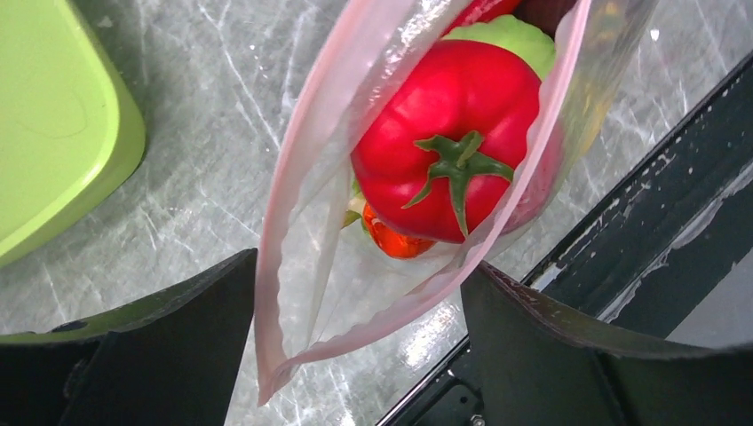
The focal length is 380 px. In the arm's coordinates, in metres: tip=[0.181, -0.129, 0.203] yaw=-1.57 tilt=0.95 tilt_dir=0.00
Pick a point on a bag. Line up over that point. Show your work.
Bag: at (341, 293)
Where the gripper would land: (367, 249)
Offset right in the image ≈ -0.022 m
Offset up in the image ≈ -0.039 m
Image right, in the arm's axes = (cos(yaw), sin(yaw)) = (cos(-1.57), sin(-1.57)) = (0.001, -1.000)
Image up, in the arm's axes = (-sin(yaw), cos(yaw)) = (1.000, 0.001)
Move = offset right · image right + offset up · image up = -0.022 · (0.001, -1.000) + (-0.039) · (1.000, 0.001) = (-0.039, 0.022) m
Target = tip + move = (0.181, -0.129) + (-0.039, 0.022) = (0.142, -0.107) m
Distance to move = √((-0.039)² + 0.022²) = 0.045 m
Lined up before moving (within 0.02 m)? 0.045 ≥ 0.02, so no
